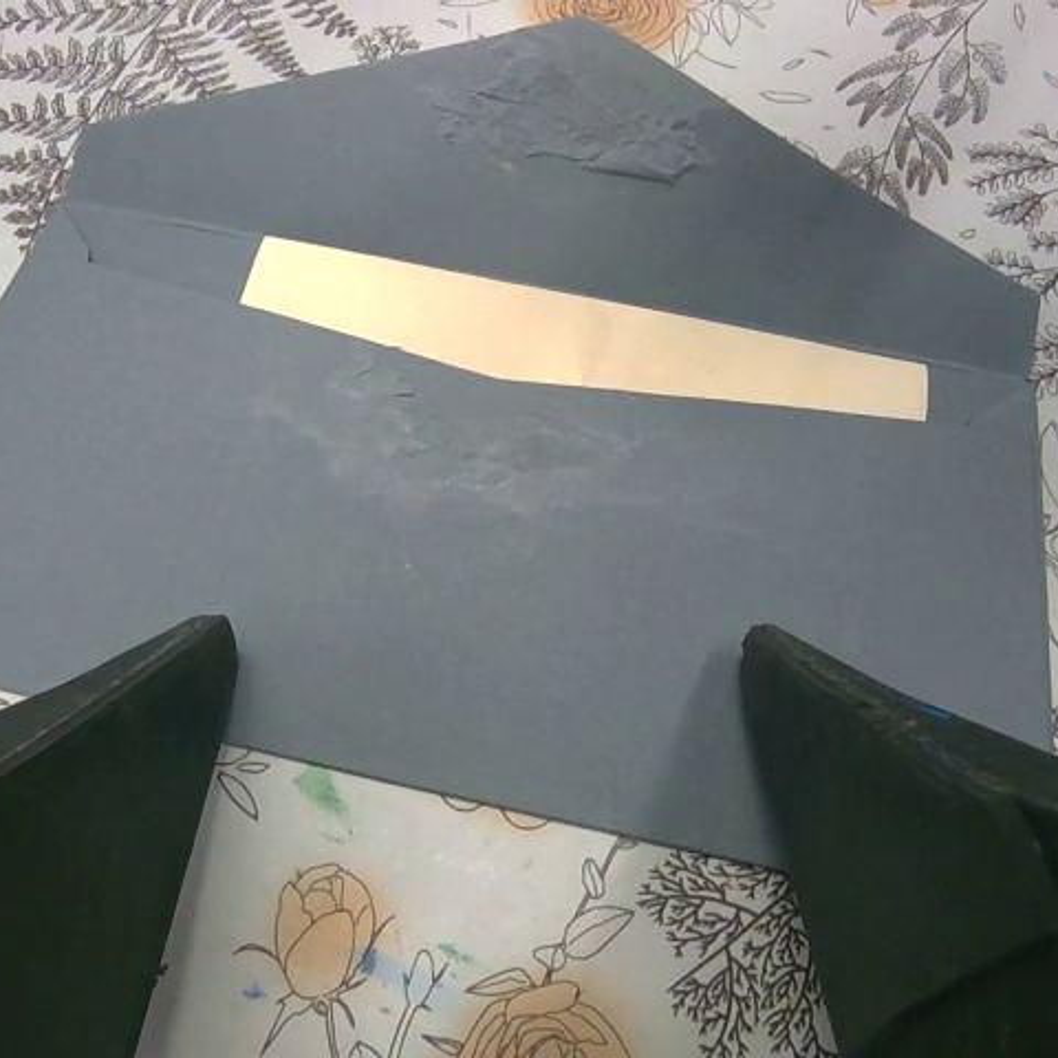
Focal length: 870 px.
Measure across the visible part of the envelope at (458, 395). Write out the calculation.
Actual size ≈ 21.9 cm
Edge pixels: (12, 288), (1039, 535)
Size in the image = √((1039 - 12)² + (535 - 288)²) = 1056 px
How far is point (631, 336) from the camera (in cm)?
18.3
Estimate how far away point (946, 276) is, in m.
0.19
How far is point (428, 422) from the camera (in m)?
0.17
